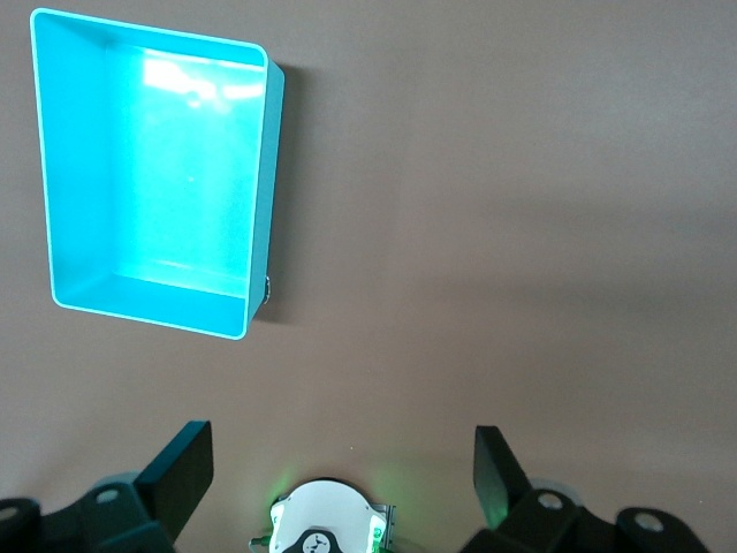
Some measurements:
How far does the spot at pixel (113,519) lie from the point of view of this shot?
around 95 mm
For this image, determine the depth of the teal bin at pixel (259,184).
around 501 mm
From the camera, how far is the spot at pixel (164,513)?
around 117 mm
Between the spot at pixel (310,341) and the spot at pixel (313,104), which is nearer the lens?
the spot at pixel (313,104)
Check whether the distance from the camera to the spot at pixel (222,446) is below 1000 mm. True or false?
true
Tell me how far into the scene the spot at pixel (385,474) sits, measured from the camera.
around 700 mm
